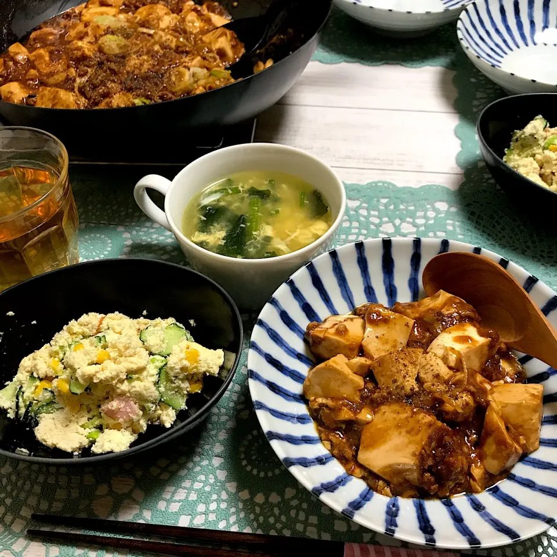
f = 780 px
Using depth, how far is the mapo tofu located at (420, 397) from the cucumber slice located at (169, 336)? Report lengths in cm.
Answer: 16.5 centimetres.
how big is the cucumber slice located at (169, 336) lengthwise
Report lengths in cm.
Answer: 3.4 centimetres.
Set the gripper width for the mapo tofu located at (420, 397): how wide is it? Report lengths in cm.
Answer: 15.4 centimetres.
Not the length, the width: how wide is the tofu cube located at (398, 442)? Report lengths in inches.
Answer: 1.9 inches.
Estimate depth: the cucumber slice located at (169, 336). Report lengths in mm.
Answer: 511 millimetres.
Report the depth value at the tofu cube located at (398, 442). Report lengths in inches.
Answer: 18.3 inches.
